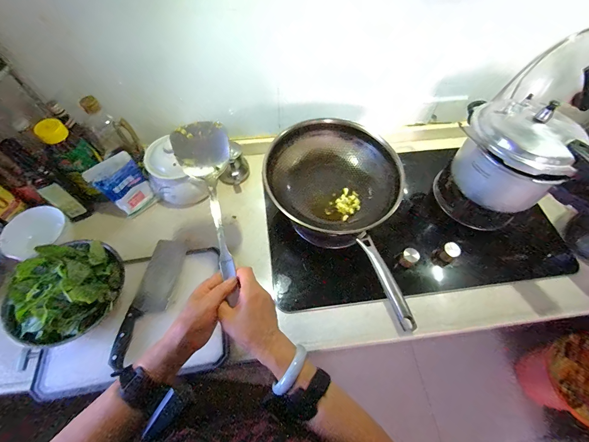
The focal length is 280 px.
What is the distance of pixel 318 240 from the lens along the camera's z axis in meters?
0.705

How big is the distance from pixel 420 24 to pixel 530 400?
1334 millimetres

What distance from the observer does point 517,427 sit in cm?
103.6

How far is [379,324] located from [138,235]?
60.7cm

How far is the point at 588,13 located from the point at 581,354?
1.063m

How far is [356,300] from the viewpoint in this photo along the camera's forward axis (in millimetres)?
640

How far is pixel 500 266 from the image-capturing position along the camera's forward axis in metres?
0.685

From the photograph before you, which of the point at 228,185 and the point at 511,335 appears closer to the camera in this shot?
the point at 228,185

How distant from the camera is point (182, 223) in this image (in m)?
0.721

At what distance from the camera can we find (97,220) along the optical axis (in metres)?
0.715

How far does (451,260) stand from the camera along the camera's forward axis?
2.220 ft

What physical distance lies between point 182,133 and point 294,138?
0.303 metres

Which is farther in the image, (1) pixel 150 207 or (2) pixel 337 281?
(1) pixel 150 207

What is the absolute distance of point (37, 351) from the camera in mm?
553

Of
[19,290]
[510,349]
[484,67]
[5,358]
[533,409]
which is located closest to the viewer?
[19,290]

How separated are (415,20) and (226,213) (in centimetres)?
75.1

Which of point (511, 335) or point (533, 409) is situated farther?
point (511, 335)

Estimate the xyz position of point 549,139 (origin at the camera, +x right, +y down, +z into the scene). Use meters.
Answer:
(0.514, -0.165, 0.572)

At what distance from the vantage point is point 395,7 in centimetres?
78.3

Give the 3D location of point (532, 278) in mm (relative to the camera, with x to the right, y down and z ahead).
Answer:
(570, 138, 681)

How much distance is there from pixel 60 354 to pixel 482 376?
1.479 meters

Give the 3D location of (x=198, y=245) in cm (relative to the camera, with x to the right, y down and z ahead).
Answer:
(-23.2, 5.9, 68.8)

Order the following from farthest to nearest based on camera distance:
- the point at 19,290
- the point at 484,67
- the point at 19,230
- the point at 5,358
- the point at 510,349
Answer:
the point at 510,349 → the point at 484,67 → the point at 19,230 → the point at 5,358 → the point at 19,290
